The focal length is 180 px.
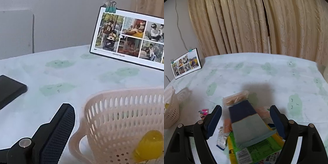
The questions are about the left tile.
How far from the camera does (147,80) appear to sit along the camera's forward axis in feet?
1.31

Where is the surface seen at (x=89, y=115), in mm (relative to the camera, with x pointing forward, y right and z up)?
(196, 7, -36)

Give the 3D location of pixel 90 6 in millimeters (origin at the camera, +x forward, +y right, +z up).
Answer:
(1011, 40, 447)

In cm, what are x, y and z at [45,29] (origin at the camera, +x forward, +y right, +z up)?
(93.6, -20.7, 27.2)

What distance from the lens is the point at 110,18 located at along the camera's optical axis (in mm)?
493

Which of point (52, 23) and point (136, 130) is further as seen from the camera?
point (52, 23)

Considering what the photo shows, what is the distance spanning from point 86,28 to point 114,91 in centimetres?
91.9

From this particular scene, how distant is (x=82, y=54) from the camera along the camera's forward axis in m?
0.51

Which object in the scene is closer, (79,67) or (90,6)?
(79,67)

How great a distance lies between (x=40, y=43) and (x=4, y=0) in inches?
12.24

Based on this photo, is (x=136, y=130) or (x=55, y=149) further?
(x=136, y=130)

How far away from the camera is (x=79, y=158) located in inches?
5.10

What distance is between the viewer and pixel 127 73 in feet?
1.39

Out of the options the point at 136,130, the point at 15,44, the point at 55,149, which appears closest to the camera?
the point at 55,149

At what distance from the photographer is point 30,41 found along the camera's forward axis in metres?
0.91

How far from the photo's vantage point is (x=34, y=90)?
1.088 ft

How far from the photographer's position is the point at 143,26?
45.8 centimetres

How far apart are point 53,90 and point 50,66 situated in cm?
10.4

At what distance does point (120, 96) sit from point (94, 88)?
0.14 meters

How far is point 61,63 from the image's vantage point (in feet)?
1.46

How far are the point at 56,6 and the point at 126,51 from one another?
1.930ft

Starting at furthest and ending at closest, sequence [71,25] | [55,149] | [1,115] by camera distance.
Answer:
[71,25], [1,115], [55,149]

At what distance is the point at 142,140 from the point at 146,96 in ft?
0.20
